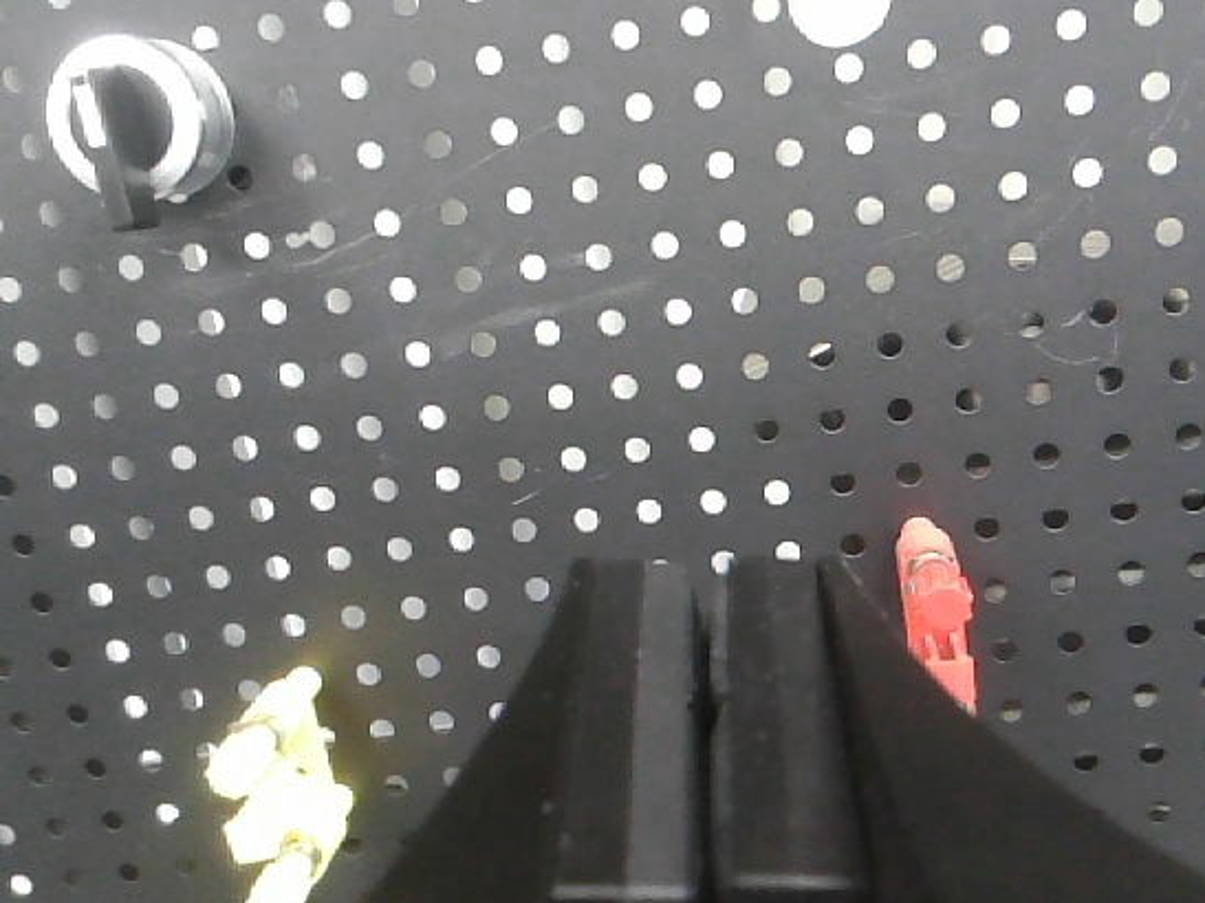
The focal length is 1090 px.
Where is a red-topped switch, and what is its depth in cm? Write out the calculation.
Pixel: (937, 597)
Edge pixels: (906, 620), (972, 611)
Span in the image = sqrt((972 - 906)**2 + (620 - 611)**2) = 67 px
True span ~ 1.5 cm
Distance from the camera = focal length * true span / span in the image = 1090 * 1.5 / 67 = 24.4 cm
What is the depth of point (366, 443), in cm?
27.0
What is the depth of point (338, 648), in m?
0.281
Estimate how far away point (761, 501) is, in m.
0.265
